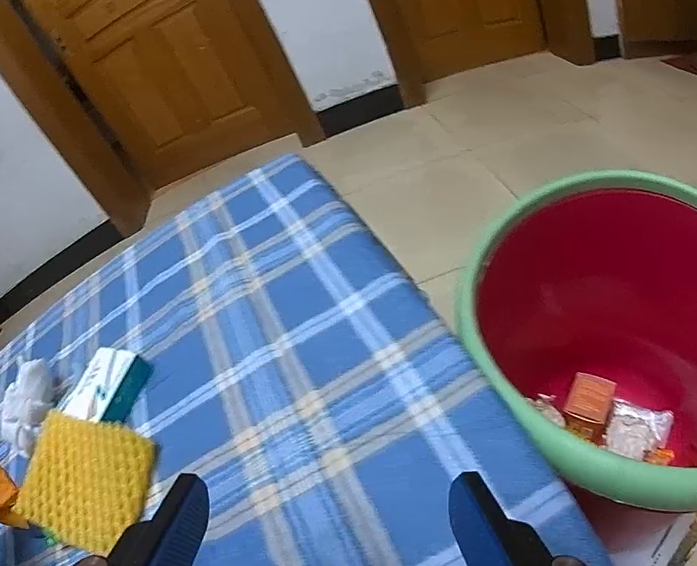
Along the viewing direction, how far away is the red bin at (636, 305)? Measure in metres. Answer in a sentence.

That's 0.34 meters.

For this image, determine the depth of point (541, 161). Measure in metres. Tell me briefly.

1.24 meters, roughly.

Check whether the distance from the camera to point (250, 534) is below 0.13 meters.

no

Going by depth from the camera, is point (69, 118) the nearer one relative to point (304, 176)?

no

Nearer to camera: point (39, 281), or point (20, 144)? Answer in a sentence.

It looks like point (20, 144) is nearer.

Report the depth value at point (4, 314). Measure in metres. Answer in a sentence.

That's 1.88 meters.

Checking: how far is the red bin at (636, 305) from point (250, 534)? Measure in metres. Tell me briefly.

Approximately 0.36 meters.

